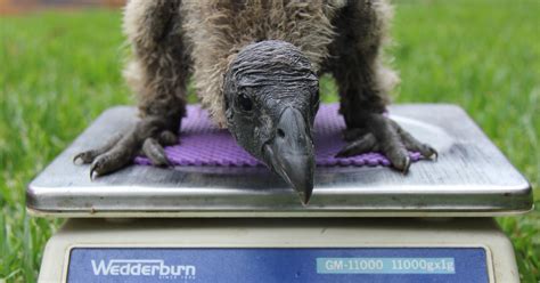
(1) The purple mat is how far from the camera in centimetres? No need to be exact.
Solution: 51
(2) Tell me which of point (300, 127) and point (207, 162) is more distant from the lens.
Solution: point (207, 162)
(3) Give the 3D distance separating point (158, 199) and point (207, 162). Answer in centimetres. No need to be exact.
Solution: 5
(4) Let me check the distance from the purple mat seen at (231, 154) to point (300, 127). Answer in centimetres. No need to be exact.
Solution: 10
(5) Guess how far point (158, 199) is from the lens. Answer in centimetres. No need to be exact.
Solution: 46
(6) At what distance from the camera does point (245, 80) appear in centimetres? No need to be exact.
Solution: 43
